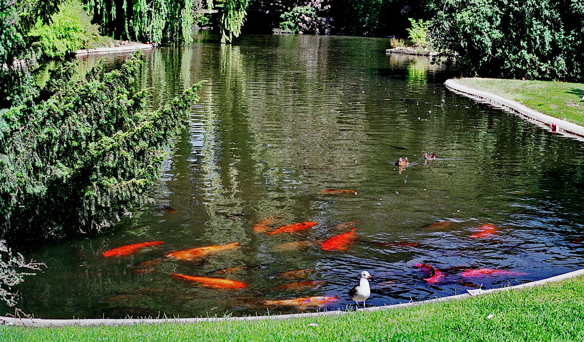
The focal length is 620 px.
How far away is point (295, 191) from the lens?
1416cm

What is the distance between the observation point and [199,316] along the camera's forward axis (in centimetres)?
837

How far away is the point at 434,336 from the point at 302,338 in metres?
1.39

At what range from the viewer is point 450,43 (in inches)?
1403

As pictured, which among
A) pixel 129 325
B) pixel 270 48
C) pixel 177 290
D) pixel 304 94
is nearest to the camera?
pixel 129 325

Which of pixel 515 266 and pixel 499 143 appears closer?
pixel 515 266

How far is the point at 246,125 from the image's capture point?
21.0 meters

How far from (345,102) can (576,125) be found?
9334 millimetres

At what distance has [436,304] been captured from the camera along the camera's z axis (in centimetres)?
771

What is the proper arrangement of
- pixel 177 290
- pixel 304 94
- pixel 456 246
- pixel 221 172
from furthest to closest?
pixel 304 94
pixel 221 172
pixel 456 246
pixel 177 290

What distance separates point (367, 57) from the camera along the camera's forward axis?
52.5 m

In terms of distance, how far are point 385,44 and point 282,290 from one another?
65036mm

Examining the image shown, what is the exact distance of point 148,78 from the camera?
3164cm

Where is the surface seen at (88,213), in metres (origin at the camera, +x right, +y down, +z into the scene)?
(-3.77, 0.78, 11.41)

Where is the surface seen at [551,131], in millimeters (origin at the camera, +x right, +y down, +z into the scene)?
(9169, -1401, 21734)

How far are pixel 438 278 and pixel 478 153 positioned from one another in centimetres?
943

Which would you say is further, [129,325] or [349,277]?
[349,277]

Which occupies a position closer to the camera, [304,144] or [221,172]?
[221,172]

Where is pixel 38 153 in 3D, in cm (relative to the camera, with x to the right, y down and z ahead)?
(-421, -29, 1023)

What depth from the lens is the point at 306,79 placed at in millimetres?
34844

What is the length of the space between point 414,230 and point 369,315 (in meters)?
4.91

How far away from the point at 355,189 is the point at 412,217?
2086 mm

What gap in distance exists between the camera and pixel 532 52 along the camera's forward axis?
112ft
